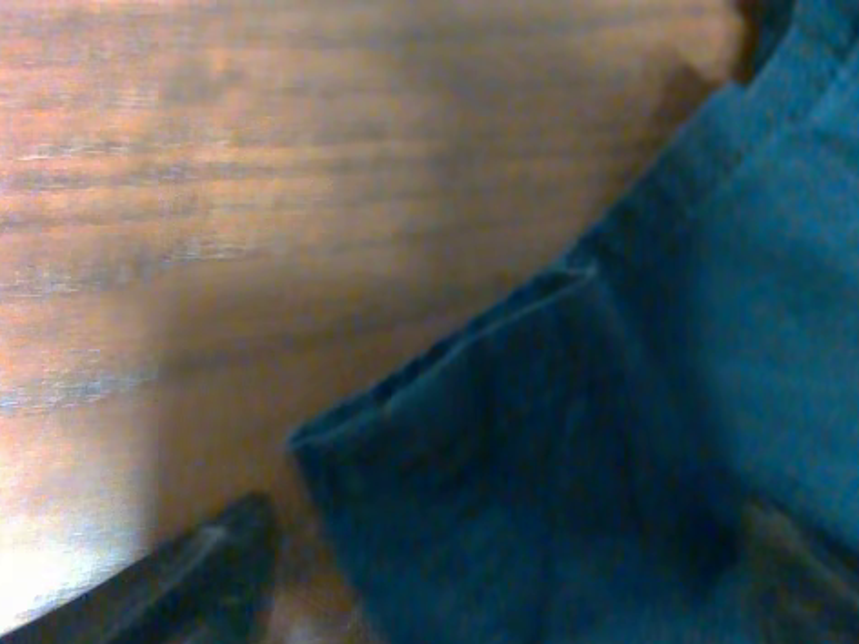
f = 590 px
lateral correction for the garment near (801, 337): right
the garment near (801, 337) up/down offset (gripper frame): up: 2.1 cm
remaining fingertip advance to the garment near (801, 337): 3.2 cm
